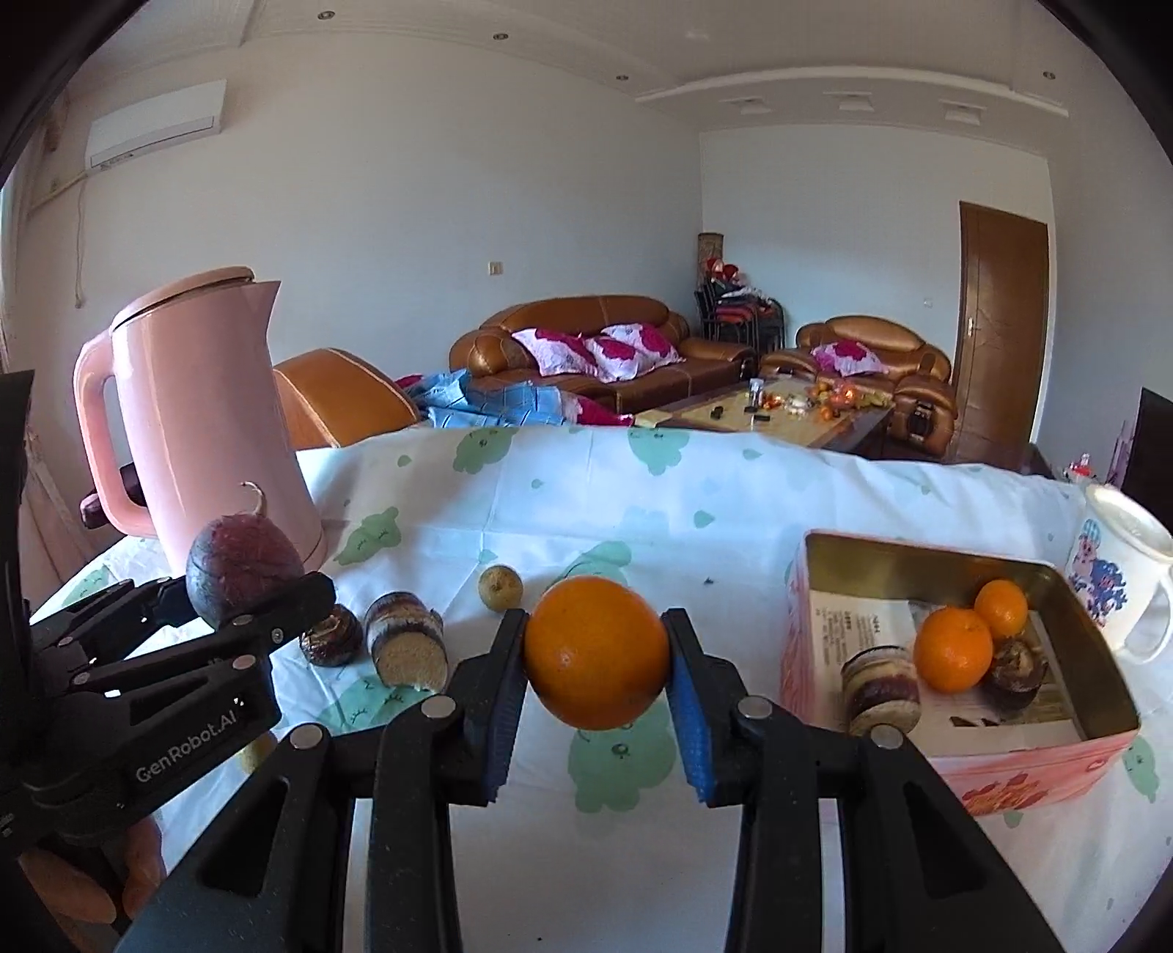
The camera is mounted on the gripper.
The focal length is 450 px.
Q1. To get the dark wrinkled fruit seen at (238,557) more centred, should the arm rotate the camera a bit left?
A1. Yes

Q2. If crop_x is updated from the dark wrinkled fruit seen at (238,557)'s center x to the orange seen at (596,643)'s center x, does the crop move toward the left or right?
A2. Right

